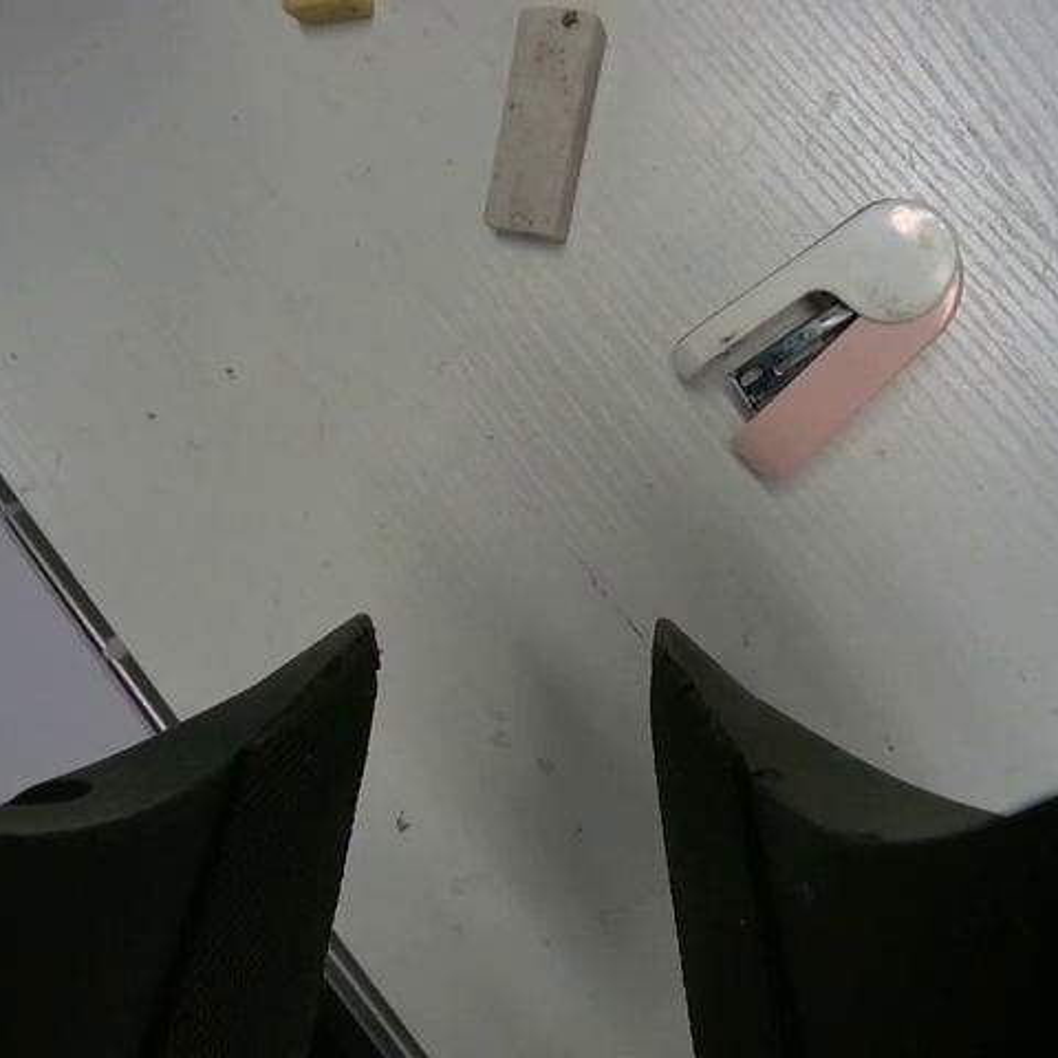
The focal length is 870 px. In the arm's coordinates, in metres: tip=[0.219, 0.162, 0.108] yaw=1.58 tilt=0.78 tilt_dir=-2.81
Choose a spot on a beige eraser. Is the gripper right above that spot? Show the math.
Beige eraser: at (547, 93)
Going straight down, the gripper lands at: (631, 550)
Error right in the image ≈ -0.021 m
Error up in the image ≈ 0.118 m
Image right, in the arm's axes = (cos(yaw), sin(yaw)) = (cos(1.58), sin(1.58)) = (-0.009, 1.000)
Image up, in the arm's axes = (-sin(yaw), cos(yaw)) = (-1.000, -0.009)
Move = error right × image right + error up × image up = -0.021 × (-0.009, 1.000) + 0.118 × (-1.000, -0.009) = (-0.118, -0.022) m
Goal = tip + move = (0.219, 0.162) + (-0.118, -0.022) = (0.101, 0.140) m
Distance to move = √((-0.118)² + (-0.022)²) = 0.120 m
Lined up (within 0.02 m)? 0.120 ≥ 0.02, so no
